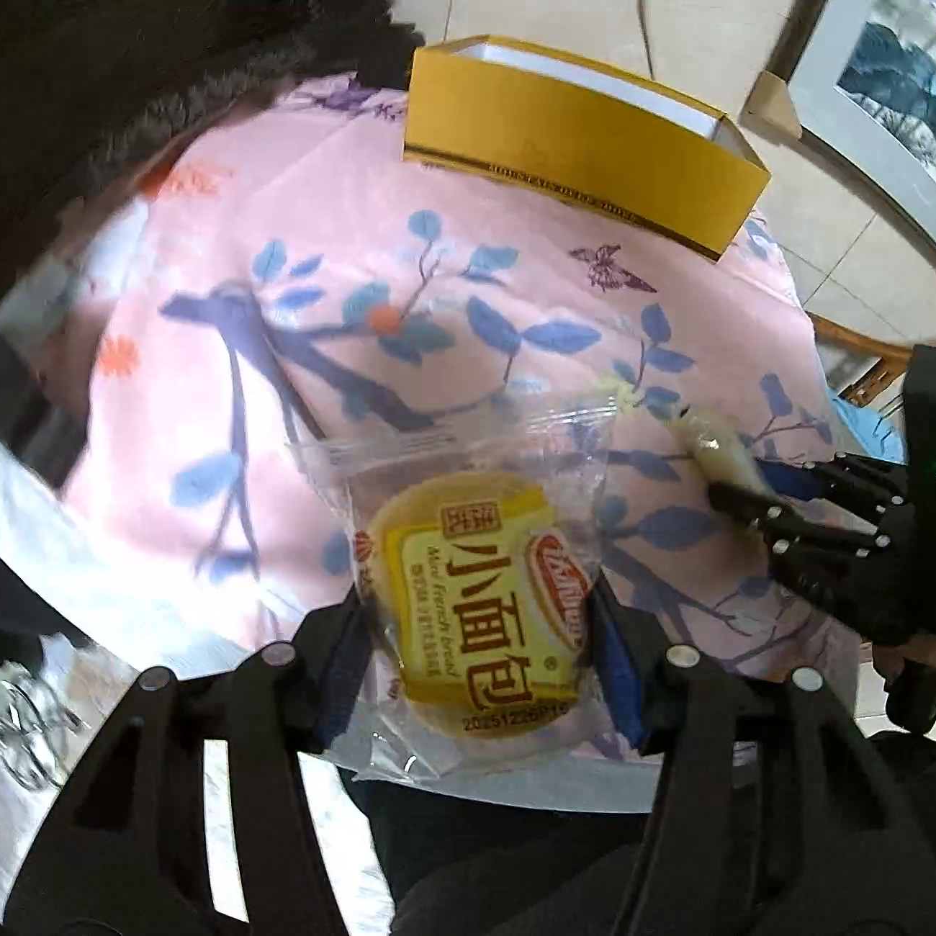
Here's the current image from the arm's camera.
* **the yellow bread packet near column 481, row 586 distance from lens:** 3.8 in
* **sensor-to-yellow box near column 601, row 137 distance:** 11.5 in
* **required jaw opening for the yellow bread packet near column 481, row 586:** 1.8 in
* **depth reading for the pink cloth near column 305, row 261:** 10.9 in
